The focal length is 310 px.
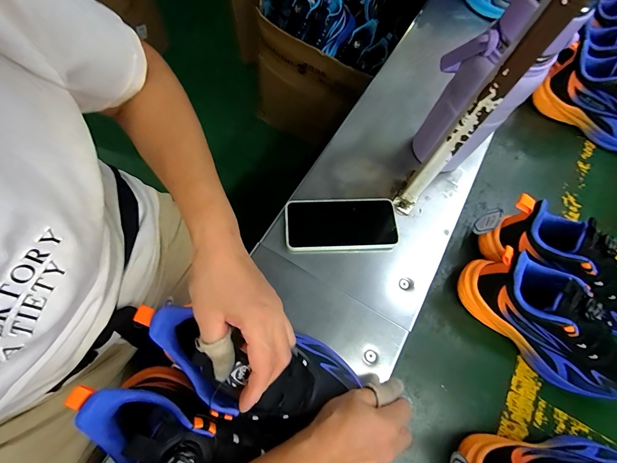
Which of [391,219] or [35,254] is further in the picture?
[391,219]

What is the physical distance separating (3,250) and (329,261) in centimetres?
32.8

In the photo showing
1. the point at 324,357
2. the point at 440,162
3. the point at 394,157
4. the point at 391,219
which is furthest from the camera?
the point at 394,157

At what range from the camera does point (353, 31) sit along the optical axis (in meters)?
0.933

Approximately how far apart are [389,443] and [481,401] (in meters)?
0.188

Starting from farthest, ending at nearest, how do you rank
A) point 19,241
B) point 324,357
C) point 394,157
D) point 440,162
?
point 394,157 → point 440,162 → point 324,357 → point 19,241

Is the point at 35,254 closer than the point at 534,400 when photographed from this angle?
Yes

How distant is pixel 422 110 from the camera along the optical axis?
55.3 centimetres

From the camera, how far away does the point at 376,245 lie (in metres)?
0.432

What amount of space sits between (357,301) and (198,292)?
23.7 centimetres

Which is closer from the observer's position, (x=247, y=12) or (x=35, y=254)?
(x=35, y=254)

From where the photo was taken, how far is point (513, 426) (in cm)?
38.8

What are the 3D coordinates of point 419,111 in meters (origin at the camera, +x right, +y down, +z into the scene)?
(0.202, -0.218, 0.556)

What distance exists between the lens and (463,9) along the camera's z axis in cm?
67.4

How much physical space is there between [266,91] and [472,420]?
114.0 cm

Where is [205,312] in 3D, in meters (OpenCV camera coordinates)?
(-0.080, 0.063, 0.236)

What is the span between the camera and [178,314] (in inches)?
11.56

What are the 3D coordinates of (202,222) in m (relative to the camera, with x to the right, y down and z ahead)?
(-0.085, -0.008, 0.246)

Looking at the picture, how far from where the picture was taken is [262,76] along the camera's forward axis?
3.624 ft

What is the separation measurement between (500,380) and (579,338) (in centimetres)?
11.2

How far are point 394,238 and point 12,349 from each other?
40.1cm

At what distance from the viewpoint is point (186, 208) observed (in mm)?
255

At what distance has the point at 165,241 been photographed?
0.439 metres
